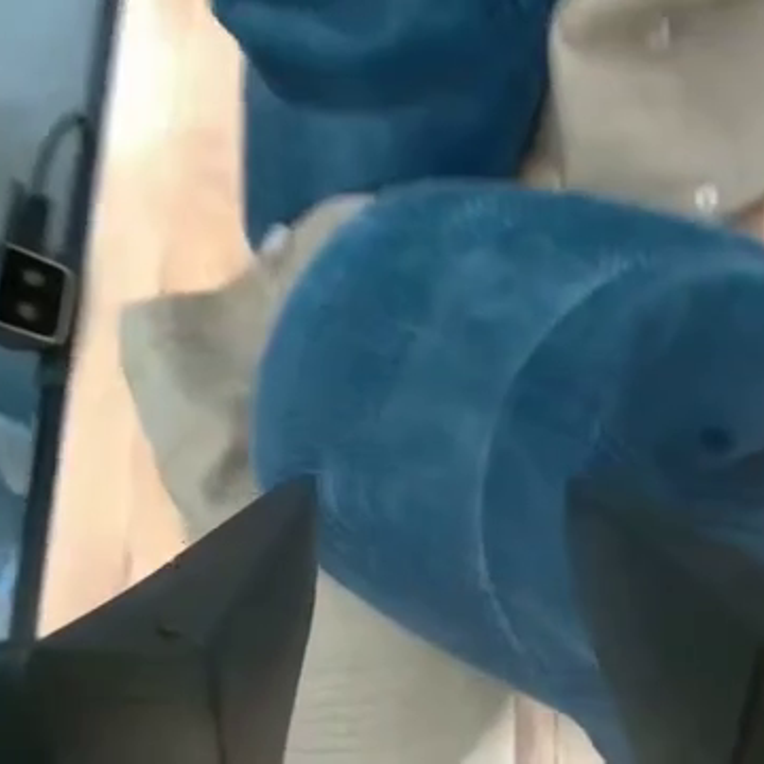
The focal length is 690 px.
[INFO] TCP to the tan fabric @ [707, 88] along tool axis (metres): 0.160
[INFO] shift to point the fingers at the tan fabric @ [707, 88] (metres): right by 0.101 and up by 0.070
